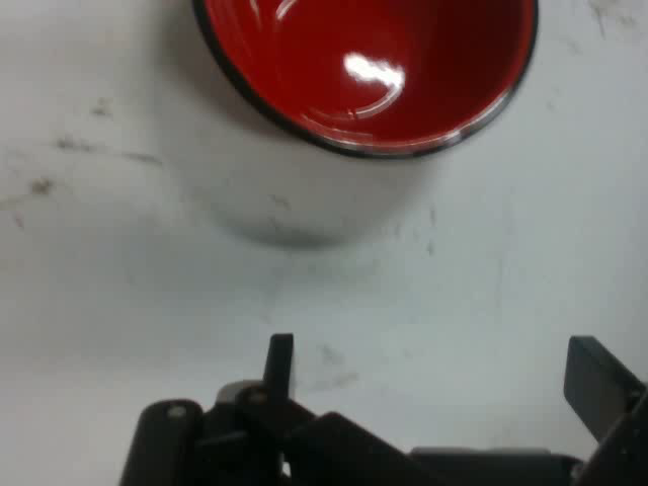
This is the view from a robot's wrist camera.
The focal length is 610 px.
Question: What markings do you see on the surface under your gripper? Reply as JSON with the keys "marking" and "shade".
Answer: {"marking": "smudges and scuffs", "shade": "dark"}

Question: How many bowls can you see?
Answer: You can see one bowl.

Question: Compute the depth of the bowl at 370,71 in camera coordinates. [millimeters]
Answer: 307 millimeters.

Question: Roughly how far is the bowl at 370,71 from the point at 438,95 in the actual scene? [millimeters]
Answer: 39 millimeters.

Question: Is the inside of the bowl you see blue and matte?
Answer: No, the inside of the bowl is red and glossy.

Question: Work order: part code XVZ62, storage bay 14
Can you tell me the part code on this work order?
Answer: The part code is XVZ62.

